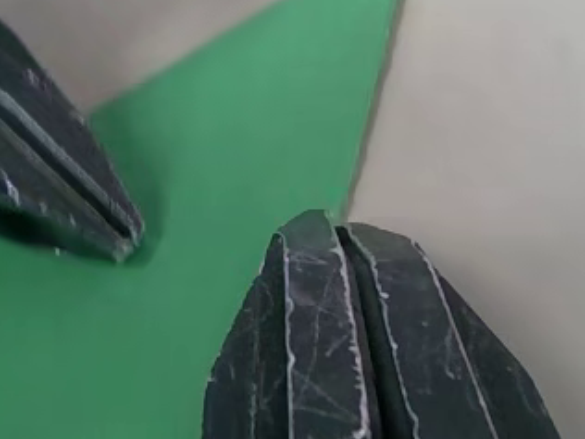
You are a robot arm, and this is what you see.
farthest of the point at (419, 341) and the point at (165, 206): The point at (165, 206).
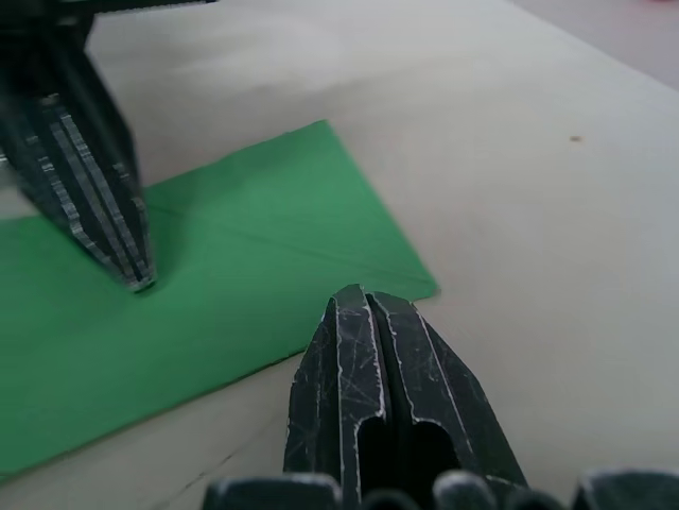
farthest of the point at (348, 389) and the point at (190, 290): The point at (190, 290).
